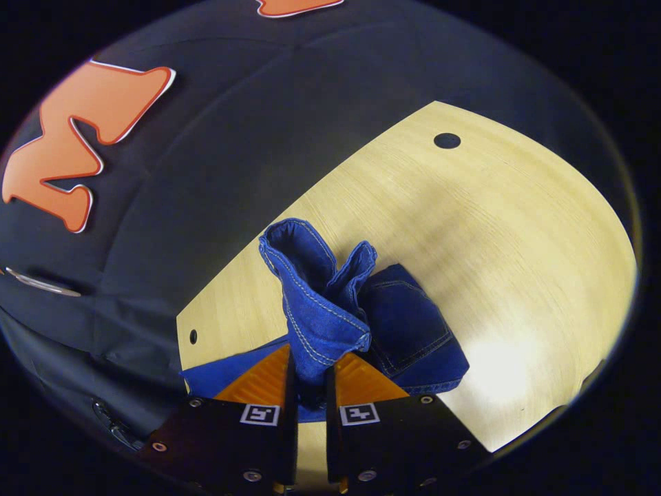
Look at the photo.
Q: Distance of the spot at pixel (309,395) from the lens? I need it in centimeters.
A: About 9.8 centimeters from the camera.
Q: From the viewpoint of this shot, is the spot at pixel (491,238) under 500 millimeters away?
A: Yes
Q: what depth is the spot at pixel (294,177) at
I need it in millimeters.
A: That's 431 millimeters.
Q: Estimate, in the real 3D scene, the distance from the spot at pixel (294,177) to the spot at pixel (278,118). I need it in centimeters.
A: Just about 15.4 centimeters.
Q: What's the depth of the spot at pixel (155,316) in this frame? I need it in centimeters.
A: The camera is 54.3 centimeters from the spot at pixel (155,316).
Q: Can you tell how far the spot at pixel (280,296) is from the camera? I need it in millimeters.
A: About 421 millimeters.
